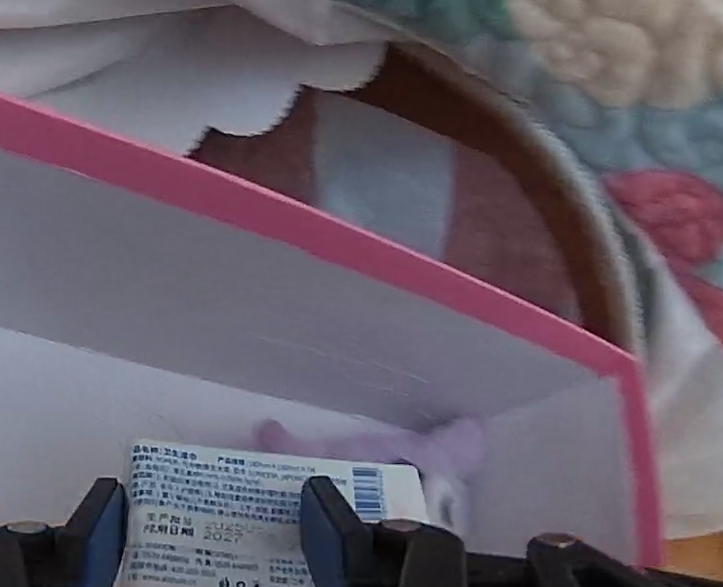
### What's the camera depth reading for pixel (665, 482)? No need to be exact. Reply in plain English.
That's 31 cm.

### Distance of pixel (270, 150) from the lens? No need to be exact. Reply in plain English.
Its depth is about 28 cm.

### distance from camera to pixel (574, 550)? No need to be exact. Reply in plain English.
9 cm or so.

